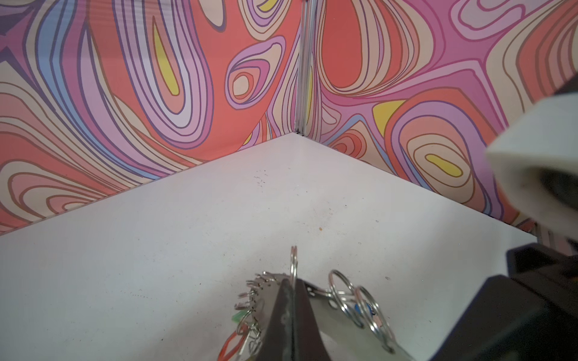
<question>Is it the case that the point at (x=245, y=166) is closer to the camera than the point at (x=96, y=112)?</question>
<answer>no</answer>
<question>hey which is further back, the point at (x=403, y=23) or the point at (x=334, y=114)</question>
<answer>the point at (x=334, y=114)</answer>
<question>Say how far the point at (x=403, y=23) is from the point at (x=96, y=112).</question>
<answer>73.9cm</answer>
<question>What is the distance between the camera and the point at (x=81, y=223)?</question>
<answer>39.3cm</answer>
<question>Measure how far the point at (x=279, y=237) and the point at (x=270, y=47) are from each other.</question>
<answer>56.3cm</answer>
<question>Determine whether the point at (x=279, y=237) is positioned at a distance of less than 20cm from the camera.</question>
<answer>no</answer>
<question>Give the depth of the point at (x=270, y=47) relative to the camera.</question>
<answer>64.7cm</answer>
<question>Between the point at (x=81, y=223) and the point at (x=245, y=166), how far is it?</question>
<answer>35.7cm</answer>
